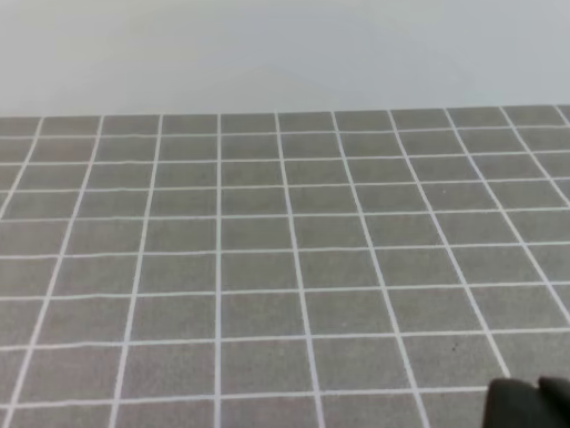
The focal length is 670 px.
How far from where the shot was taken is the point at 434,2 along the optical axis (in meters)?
0.535

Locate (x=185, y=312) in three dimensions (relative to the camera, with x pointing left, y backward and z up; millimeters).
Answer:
(55, -366, -54)

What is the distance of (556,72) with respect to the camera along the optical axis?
1.917 ft

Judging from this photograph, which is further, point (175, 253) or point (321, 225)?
point (321, 225)

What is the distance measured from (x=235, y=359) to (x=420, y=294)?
118 mm

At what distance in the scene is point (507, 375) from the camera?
1.119 ft

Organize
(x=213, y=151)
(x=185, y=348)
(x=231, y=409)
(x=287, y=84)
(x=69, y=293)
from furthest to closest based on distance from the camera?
(x=287, y=84)
(x=213, y=151)
(x=69, y=293)
(x=185, y=348)
(x=231, y=409)

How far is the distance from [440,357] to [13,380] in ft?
0.700

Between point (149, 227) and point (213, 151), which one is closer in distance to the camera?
point (149, 227)

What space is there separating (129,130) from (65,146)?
52 mm

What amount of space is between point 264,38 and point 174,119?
9.8 cm

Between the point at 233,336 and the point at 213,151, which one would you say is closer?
the point at 233,336

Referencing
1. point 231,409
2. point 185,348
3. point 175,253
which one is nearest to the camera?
point 231,409

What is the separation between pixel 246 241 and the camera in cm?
42.5

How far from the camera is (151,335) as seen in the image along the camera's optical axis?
0.350 metres

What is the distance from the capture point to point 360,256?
1.367 feet

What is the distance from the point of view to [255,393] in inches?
12.63

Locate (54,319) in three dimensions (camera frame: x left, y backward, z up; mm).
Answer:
(124, -357, -57)

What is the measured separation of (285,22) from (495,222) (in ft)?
0.719

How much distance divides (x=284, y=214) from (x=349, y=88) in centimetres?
16.6

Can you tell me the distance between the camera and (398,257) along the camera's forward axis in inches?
16.44

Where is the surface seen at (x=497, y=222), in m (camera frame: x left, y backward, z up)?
(-0.141, -0.457, -0.006)

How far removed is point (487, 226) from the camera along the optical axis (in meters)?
0.452
